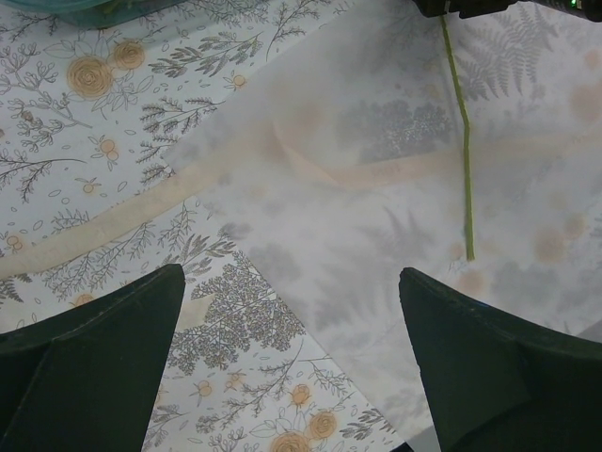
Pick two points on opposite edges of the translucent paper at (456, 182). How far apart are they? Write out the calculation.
Real span ~ 44.0 cm
Edge pixels: (326, 25), (579, 330)
Apparent span = sqrt((579 - 326)**2 + (330 - 25)**2) = 396 px
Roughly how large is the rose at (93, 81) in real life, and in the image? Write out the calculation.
Real span ~ 4.0 cm
Edge pixels: (73, 61), (105, 93)
Apparent span = sqrt((105 - 73)**2 + (93 - 61)**2) = 45 px
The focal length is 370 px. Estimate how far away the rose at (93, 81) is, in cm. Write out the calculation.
Depth = focal length * real span / apparent span = 370 * 4.0 / 45 = 32.9 cm
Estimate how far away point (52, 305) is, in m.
0.328
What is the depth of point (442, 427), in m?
0.107
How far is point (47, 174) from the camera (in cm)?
32.9
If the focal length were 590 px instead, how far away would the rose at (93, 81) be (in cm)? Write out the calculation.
Depth = focal length * real span / apparent span = 590 * 4.0 / 45 = 52.4 cm
